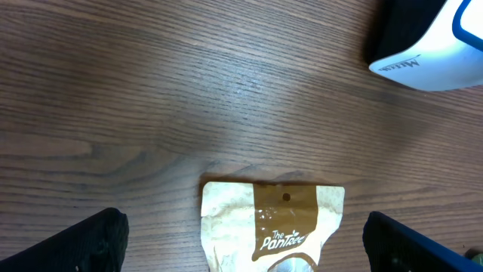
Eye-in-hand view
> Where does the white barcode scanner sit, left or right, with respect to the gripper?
Right.
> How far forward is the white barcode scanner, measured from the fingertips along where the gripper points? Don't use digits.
Eleven centimetres.
